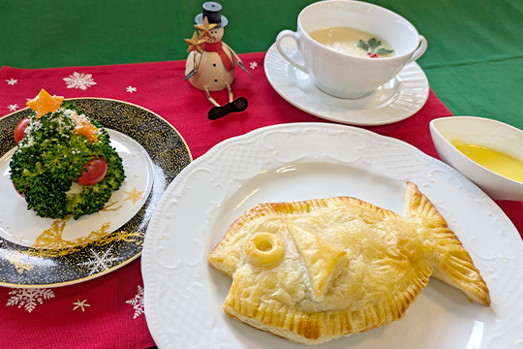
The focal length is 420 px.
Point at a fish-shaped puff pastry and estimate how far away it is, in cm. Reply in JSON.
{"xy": [338, 265], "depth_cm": 26.5}
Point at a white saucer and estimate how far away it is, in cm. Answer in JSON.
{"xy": [347, 109], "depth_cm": 41.0}
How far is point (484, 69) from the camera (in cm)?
51.4
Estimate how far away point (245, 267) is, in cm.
27.4
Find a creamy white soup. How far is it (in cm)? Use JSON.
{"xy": [353, 42], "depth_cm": 42.9}
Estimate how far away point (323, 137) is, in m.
0.374
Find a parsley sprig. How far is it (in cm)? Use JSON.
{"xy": [373, 47], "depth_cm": 42.6}
